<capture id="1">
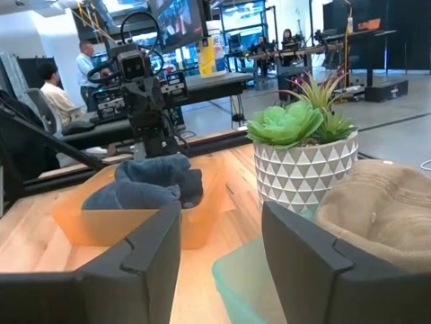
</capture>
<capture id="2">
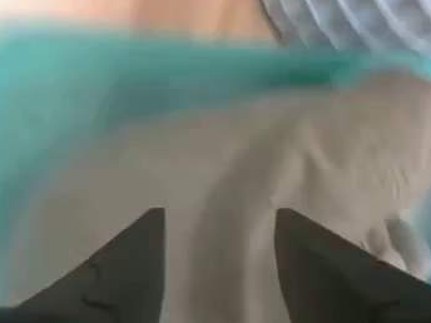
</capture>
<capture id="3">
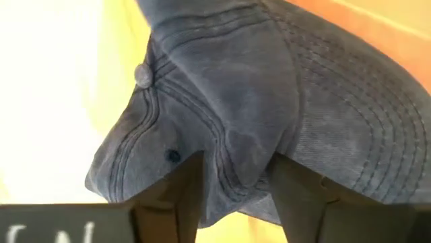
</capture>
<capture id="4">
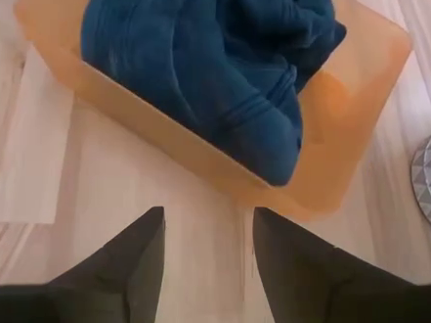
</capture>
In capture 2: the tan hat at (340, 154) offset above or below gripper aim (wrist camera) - 3 mm up
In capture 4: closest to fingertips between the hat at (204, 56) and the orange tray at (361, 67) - the hat
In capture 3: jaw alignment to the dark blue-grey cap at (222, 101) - 8 mm left / 30 mm up
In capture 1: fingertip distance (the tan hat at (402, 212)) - 214 mm
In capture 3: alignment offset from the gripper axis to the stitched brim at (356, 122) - 58 mm right / 20 mm up
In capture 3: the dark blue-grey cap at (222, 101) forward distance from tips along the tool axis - 5 mm
